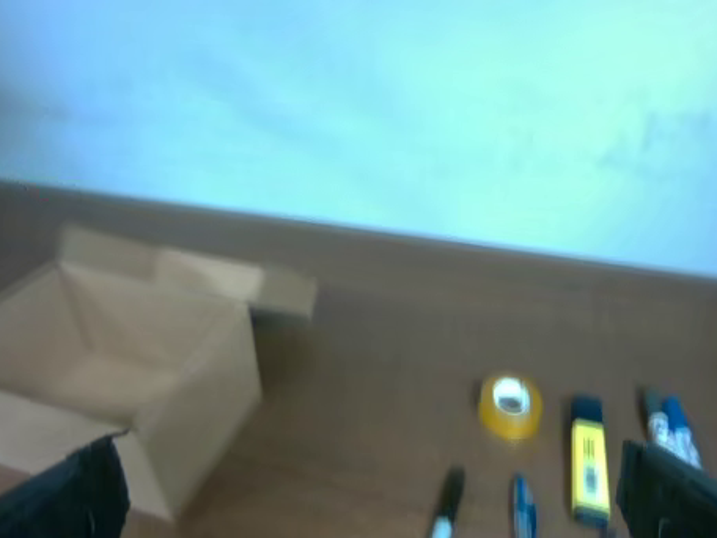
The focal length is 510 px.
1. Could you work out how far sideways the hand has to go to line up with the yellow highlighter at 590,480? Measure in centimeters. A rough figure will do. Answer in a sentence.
Lining my fingers up with the yellow highlighter at 590,480 takes a sideways move of 16 centimeters right.
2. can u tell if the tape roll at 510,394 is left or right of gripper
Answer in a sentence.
For alignment with the tape roll at 510,394, the direction of travel is right.
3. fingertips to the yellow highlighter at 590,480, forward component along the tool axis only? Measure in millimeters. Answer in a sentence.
Projected onto the approach axis, the distance from the fingertips to the yellow highlighter at 590,480 comes to 217 millimeters.
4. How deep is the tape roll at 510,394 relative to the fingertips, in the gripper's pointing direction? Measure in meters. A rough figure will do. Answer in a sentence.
Looking down the gripper's axis, the fingertips are behind the tape roll at 510,394 by 0.30 meters.
